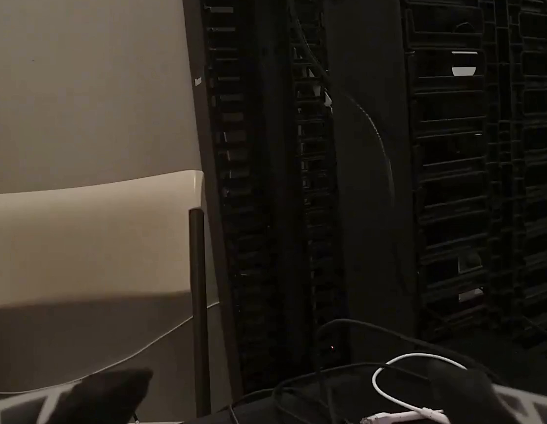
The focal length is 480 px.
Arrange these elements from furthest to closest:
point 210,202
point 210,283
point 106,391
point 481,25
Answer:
1. point 210,283
2. point 210,202
3. point 481,25
4. point 106,391

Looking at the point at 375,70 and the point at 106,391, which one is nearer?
the point at 106,391

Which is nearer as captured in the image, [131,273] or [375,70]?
[375,70]

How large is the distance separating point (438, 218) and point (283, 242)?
646 mm

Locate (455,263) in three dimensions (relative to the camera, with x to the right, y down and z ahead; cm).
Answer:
(20.5, 5.5, 52.4)

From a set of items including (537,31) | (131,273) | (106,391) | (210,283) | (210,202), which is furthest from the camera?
(210,283)

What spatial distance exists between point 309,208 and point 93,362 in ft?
2.124

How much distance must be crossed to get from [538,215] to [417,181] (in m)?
0.208

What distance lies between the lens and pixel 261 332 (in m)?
1.151

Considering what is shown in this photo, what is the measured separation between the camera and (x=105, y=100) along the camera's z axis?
109.4 centimetres

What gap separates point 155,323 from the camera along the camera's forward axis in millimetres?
1180

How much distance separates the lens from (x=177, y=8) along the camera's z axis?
3.747 ft

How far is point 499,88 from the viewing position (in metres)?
0.516

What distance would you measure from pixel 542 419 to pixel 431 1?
1.549 ft

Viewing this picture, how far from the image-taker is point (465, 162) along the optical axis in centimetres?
50.5

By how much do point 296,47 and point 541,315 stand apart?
0.795m

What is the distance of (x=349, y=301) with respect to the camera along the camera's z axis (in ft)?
1.992

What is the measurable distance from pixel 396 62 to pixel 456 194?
157 mm

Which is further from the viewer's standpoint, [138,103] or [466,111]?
[138,103]

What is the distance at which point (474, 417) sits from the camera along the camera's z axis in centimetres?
9.0

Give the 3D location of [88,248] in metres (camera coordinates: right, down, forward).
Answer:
(-0.325, 0.060, 0.825)

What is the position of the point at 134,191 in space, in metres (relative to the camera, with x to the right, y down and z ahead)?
(-0.245, -0.039, 0.844)

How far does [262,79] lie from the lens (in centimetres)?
107.7
